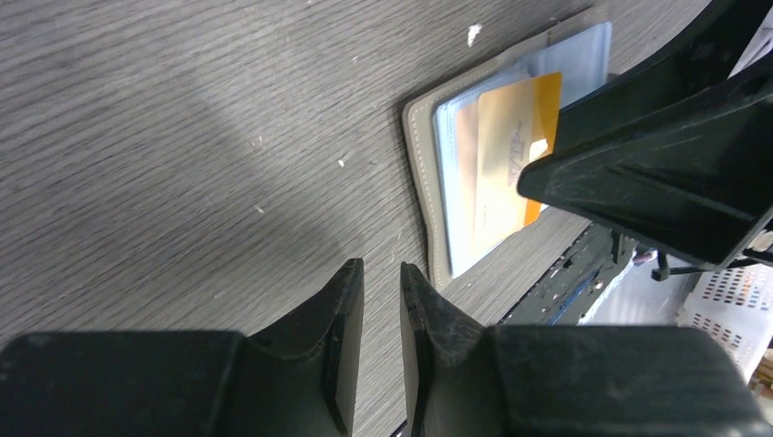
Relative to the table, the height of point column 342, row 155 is 0.0cm.
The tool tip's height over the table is 2.1cm.
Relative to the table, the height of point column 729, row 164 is 9.4cm.
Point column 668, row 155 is 7.8cm above the table.
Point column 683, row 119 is 8.1cm above the table.
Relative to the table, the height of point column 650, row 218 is 7.7cm.
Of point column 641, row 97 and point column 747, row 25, point column 641, row 97 is lower.
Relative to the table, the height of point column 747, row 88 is 9.3cm.
